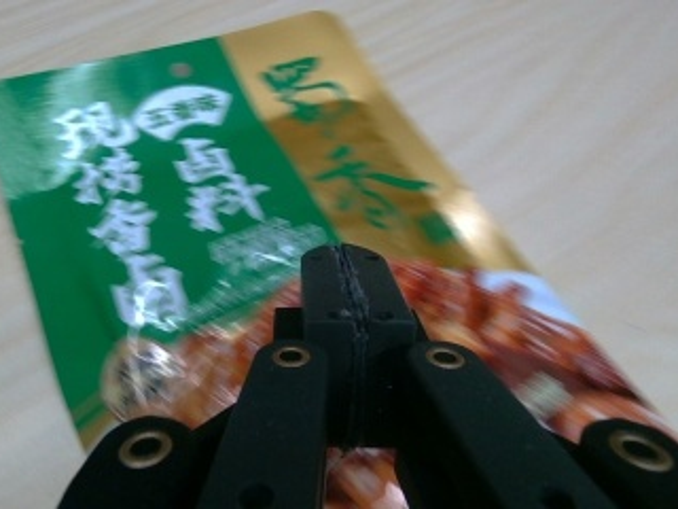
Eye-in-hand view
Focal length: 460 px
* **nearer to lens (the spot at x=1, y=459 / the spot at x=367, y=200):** The spot at x=1, y=459
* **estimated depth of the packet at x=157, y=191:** 166 millimetres
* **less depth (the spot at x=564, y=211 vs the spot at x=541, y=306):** The spot at x=541, y=306
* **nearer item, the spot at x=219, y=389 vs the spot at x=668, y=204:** The spot at x=219, y=389
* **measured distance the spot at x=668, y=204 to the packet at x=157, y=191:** 201 millimetres
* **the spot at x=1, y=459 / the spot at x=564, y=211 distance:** 213 millimetres
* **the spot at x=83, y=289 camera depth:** 146 millimetres
